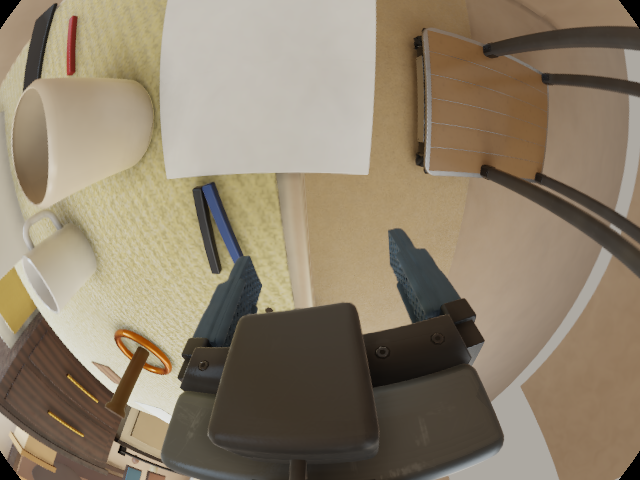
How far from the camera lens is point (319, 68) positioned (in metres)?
0.138

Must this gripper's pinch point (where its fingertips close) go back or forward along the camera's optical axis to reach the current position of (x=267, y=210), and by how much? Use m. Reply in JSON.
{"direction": "forward", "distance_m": 0.038}

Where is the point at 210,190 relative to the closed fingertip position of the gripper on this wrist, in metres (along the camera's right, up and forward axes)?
(-0.092, 0.055, 0.017)

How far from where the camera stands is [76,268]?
0.174m

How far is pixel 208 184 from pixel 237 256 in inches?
2.81

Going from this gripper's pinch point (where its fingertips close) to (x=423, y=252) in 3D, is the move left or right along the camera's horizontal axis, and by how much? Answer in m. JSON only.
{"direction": "right", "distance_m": 0.055}

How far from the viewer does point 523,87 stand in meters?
0.560

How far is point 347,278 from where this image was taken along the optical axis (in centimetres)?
115.4

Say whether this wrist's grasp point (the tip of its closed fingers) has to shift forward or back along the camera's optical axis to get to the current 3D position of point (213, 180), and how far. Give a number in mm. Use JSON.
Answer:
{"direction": "forward", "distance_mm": 23}

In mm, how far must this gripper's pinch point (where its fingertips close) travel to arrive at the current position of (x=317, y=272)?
985

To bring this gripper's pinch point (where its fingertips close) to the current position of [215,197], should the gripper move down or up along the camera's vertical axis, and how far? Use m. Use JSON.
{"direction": "up", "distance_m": 0.049}

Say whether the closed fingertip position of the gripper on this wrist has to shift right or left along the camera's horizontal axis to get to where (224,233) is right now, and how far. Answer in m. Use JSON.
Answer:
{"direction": "left", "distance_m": 0.086}

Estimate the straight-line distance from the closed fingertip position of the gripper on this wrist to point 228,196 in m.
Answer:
0.100

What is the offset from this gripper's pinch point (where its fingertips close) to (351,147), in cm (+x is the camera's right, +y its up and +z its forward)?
(2.4, 8.6, 1.1)

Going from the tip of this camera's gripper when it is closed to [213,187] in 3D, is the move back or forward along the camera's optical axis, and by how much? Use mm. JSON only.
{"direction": "forward", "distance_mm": 19}

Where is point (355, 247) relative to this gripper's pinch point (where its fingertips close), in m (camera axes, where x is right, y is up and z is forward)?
(0.165, -0.021, 0.910)

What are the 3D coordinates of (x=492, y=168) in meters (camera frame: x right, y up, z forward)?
(0.663, 0.275, 0.686)

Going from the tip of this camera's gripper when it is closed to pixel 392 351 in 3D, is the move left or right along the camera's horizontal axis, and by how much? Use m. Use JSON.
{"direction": "right", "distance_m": 0.021}
